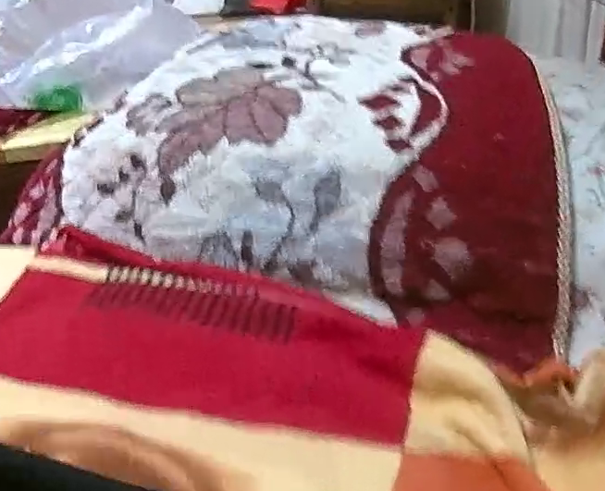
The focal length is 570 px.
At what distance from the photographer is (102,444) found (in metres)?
0.260

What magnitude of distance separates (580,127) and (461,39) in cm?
20.5

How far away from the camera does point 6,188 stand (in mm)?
789

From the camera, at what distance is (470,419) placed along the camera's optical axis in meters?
0.292

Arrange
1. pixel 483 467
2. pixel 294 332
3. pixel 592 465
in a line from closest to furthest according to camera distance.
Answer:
pixel 592 465 → pixel 483 467 → pixel 294 332

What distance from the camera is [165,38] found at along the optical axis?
2.591 feet

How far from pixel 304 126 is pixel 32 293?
253 mm

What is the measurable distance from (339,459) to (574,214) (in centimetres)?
26.7

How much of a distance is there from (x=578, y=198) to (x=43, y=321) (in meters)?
0.412

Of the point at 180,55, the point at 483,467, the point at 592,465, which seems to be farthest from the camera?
the point at 180,55

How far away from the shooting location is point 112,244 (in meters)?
0.449

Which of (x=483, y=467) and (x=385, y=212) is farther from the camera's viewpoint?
(x=385, y=212)

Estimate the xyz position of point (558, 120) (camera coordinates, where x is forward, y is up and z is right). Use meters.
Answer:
(0.463, 0.123, 0.220)

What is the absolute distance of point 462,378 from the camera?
1.024ft

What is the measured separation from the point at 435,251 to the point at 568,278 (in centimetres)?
10.1

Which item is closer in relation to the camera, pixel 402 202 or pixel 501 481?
pixel 501 481

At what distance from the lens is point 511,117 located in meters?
0.455

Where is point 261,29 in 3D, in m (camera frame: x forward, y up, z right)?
(0.684, 0.278, -0.047)

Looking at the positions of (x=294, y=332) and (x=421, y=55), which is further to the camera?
(x=421, y=55)

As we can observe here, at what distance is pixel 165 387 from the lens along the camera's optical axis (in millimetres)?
319

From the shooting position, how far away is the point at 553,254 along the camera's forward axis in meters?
0.387

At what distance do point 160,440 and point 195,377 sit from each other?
5.4 cm

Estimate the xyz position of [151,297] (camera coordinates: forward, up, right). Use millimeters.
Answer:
(396, -34, -107)
